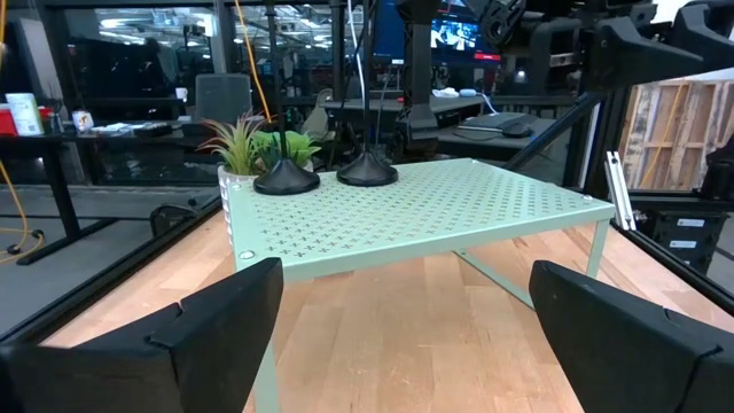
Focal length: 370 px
Find which of the spot at pixel x=545, y=248 and the spot at pixel x=466, y=298 lies farther from the camera.
Answer:
spot at pixel x=545, y=248
Distance between the spot at pixel x=664, y=114 and the spot at pixel x=47, y=104 please
Answer in feet. Just the number.
Answer:
18.2
Is the spot at pixel x=664, y=114 set back farther from the camera than the spot at pixel x=47, y=104?
Answer:
No.
checking depth order, the spot at pixel x=53, y=156 or the spot at pixel x=207, y=188 nearer the camera?
Answer:
spot at pixel x=53, y=156
how far the spot at pixel x=545, y=248 from the spot at pixel x=466, y=298
Answer in feet. Just the number.
Answer:
0.7
Find the distance between the spot at pixel x=716, y=324 and the camera. Answer in feet. Just the number.
Answer:
1.3
Distance between the spot at pixel x=207, y=188 and the spot at pixel x=716, y=324 please
Answer in feet. Just the number.
Answer:
12.2
